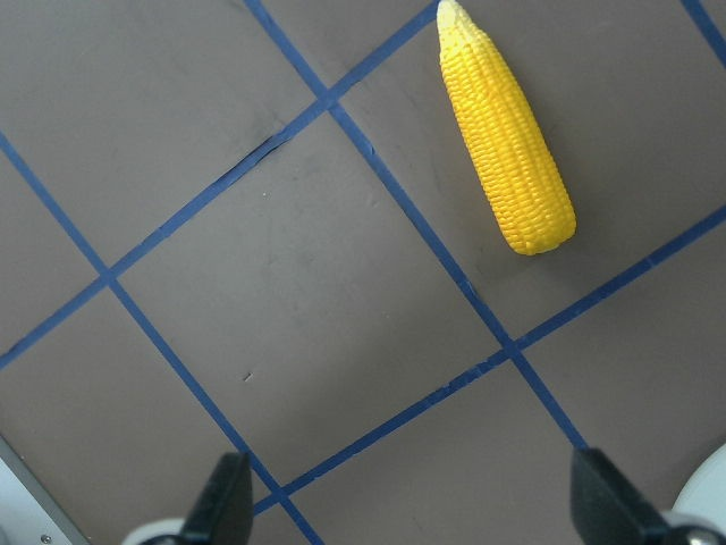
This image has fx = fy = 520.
**the point at (284, 421) vs the point at (330, 48), which is further away**
The point at (284, 421), I'd say.

**Tell me how far into the scene the point at (403, 509) sits, measured from the camera.**
About 45.0cm from the camera.

**how far the point at (270, 427) from the point at (385, 412)**
10.0cm or so.

**How far away from the viewer does the point at (630, 363) sit?**
Close to 40.5cm.

**Guess how far the point at (385, 412) is from the lens.**
43.6cm.

**how far away is the point at (553, 387) from the point at (630, 363)**
The distance is about 6.1cm.

